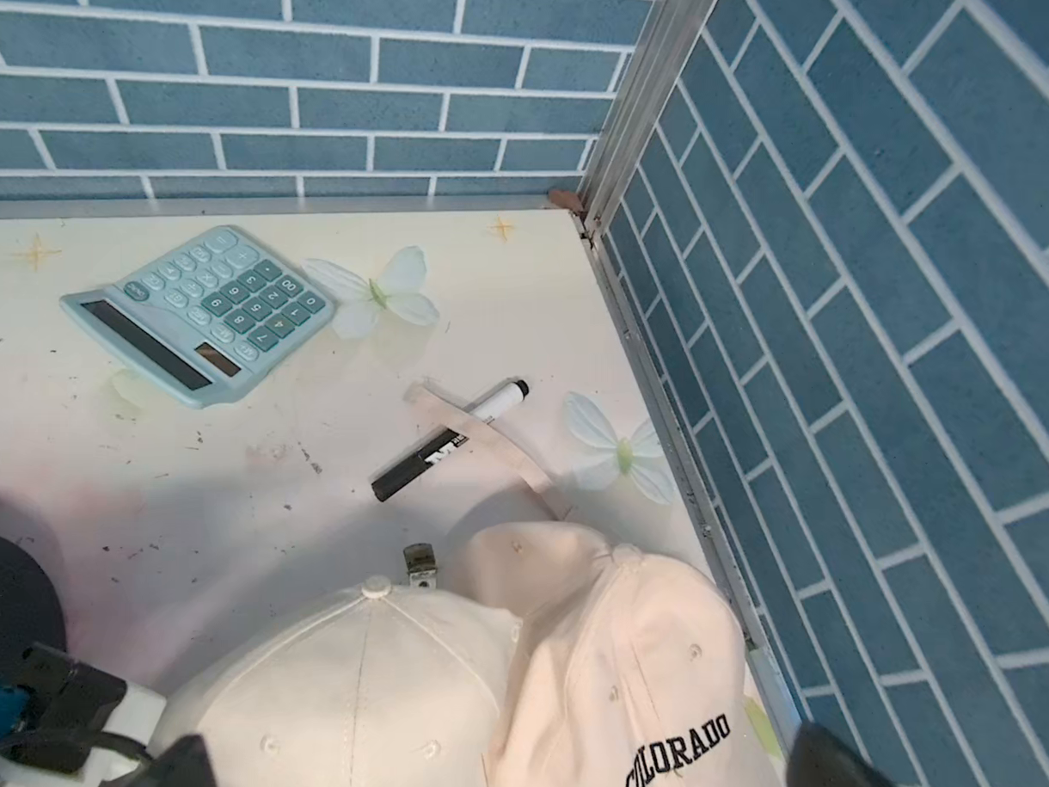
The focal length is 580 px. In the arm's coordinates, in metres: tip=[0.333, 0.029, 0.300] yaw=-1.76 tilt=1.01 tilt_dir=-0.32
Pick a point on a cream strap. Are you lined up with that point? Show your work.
Cream strap: pixel (493, 451)
Where the gripper would land, going straight down: (401, 775)
Offset right in the picture ≈ 0.064 m
Offset up in the picture ≈ 0.211 m
Picture right, in the arm's axes = (cos(yaw), sin(yaw)) = (cos(-1.76), sin(-1.76)) = (-0.188, -0.982)
Picture up, in the arm's axes = (-sin(yaw), cos(yaw)) = (0.982, -0.188)
Move = offset right × picture right + offset up × picture up = 0.064 × (-0.188, -0.982) + 0.211 × (0.982, -0.188) = (0.195, -0.103) m
New position = tip + move = (0.333, 0.029) + (0.195, -0.103) = (0.528, -0.074) m
Length of the move = √(0.195² + (-0.103)²) = 0.221 m
Lined up (within 0.02 m)? 0.221 ≥ 0.02, so no
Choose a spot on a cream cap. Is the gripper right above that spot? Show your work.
Cream cap: pixel (636, 690)
Where the gripper would land, going straight down: (401, 775)
Offset right in the picture ≈ 0.132 m
Offset up in the picture ≈ 0.041 m
Picture right, in the arm's axes = (cos(yaw), sin(yaw)) = (cos(-1.76), sin(-1.76)) = (-0.188, -0.982)
Picture up, in the arm's axes = (-sin(yaw), cos(yaw)) = (0.982, -0.188)
Move = offset right × picture right + offset up × picture up = 0.132 × (-0.188, -0.982) + 0.041 × (0.982, -0.188) = (0.015, -0.137) m
New position = tip + move = (0.333, 0.029) + (0.015, -0.137) = (0.348, -0.108) m
Length of the move = √(0.015² + (-0.137)²) = 0.138 m
Lined up (within 0.02 m)? 0.138 ≥ 0.02, so no
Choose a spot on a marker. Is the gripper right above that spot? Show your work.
Marker: pixel (415, 466)
Where the gripper would land, going straight down: (401, 775)
Offset right in the picture ≈ 0.003 m
Offset up in the picture ≈ 0.189 m
Picture right, in the arm's axes = (cos(yaw), sin(yaw)) = (cos(-1.76), sin(-1.76)) = (-0.188, -0.982)
Picture up, in the arm's axes = (-sin(yaw), cos(yaw)) = (0.982, -0.188)
Move = offset right × picture right + offset up × picture up = 0.003 × (-0.188, -0.982) + 0.189 × (0.982, -0.188) = (0.185, -0.038) m
New position = tip + move = (0.333, 0.029) + (0.185, -0.038) = (0.518, -0.009) m
Length of the move = √(0.185² + (-0.038)²) = 0.189 m
Lined up (within 0.02 m)? 0.189 ≥ 0.02, so no
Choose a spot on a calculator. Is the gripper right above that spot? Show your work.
Calculator: pixel (198, 316)
Where the gripper would land, going straight down: (401, 775)
Offset right in the picture ≈ -0.167 m
Offset up in the picture ≈ 0.273 m
Picture right, in the arm's axes = (cos(yaw), sin(yaw)) = (cos(-1.76), sin(-1.76)) = (-0.188, -0.982)
Picture up, in the arm's axes = (-sin(yaw), cos(yaw)) = (0.982, -0.188)
Move = offset right × picture right + offset up × picture up = -0.167 × (-0.188, -0.982) + 0.273 × (0.982, -0.188) = (0.299, 0.113) m
New position = tip + move = (0.333, 0.029) + (0.299, 0.113) = (0.632, 0.142) m
Length of the move = √(0.299² + 0.113²) = 0.320 m
Lined up (within 0.02 m)? 0.320 ≥ 0.02, so no
